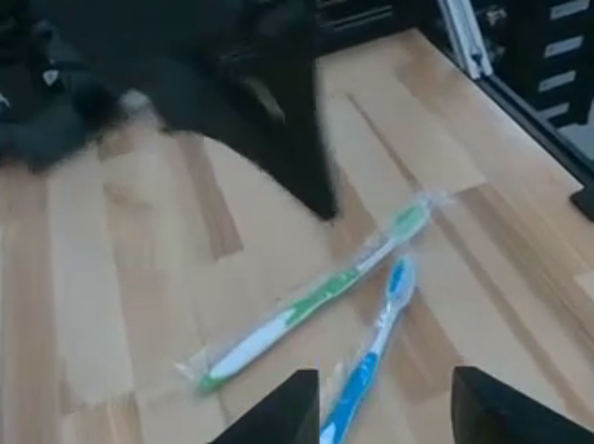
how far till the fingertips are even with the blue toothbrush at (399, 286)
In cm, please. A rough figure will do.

24 centimetres in the pointing direction.

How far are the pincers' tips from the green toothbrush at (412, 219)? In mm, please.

About 298 millimetres straight-line.

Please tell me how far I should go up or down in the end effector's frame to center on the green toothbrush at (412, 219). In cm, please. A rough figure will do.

Shift 4 centimetres down.

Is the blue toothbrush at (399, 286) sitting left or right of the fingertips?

Right!

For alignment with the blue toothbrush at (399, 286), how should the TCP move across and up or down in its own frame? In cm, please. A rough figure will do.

It's 3 centimetres right and 7 centimetres down.

